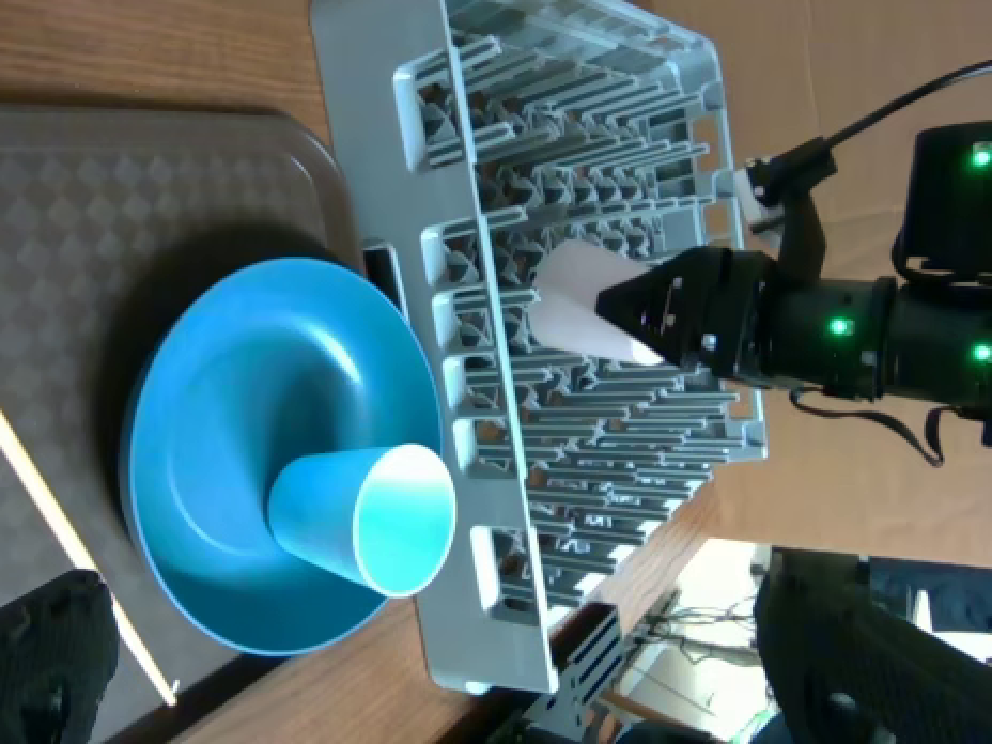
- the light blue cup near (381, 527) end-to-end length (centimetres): 9.9
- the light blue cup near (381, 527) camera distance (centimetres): 37.9
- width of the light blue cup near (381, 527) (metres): 0.064
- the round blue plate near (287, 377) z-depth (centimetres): 40.2
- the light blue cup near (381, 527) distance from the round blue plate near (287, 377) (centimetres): 10.1
